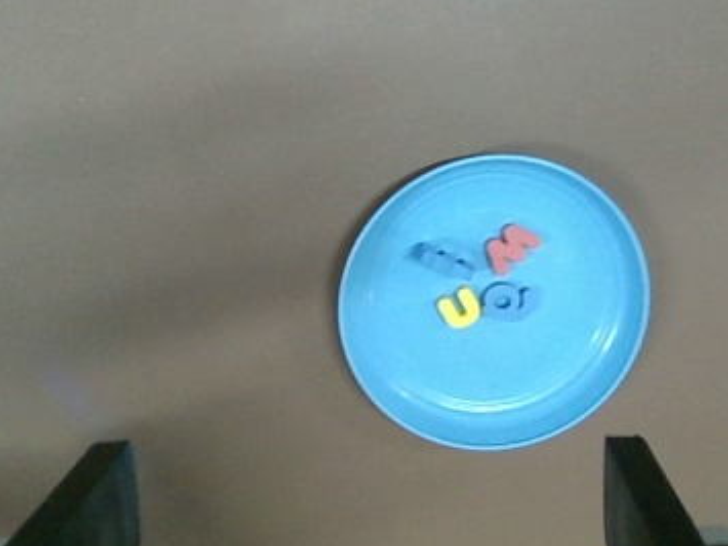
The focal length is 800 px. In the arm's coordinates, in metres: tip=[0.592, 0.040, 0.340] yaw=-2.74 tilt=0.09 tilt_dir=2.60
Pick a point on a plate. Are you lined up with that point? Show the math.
Plate: at (575, 376)
Where the gripper would land: (371, 153)
Gap right in the picture ≈ 0.131 m
Gap up in the picture ≈ -0.154 m
Picture right, in the arm's axes = (cos(yaw), sin(yaw)) = (cos(-2.74), sin(-2.74)) = (-0.920, -0.391)
Picture up, in the arm's axes = (-sin(yaw), cos(yaw)) = (0.391, -0.920)
Move = gap right × picture right + gap up × picture up = 0.131 × (-0.920, -0.391) + (-0.154) × (0.391, -0.920) = (-0.181, 0.090) m
New position = tip + move = (0.592, 0.040) + (-0.181, 0.090) = (0.411, 0.130) m
Distance to move = √((-0.181)² + 0.090²) = 0.202 m
Lined up (within 0.02 m)? 0.202 ≥ 0.02, so no
